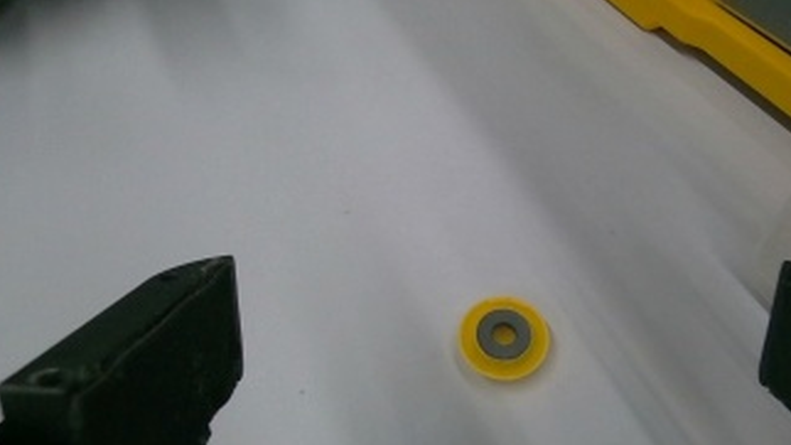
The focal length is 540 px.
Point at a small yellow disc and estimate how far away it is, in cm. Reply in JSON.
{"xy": [502, 335], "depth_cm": 18.1}
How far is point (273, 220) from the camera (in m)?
0.216
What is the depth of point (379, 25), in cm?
28.9
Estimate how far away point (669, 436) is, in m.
0.161
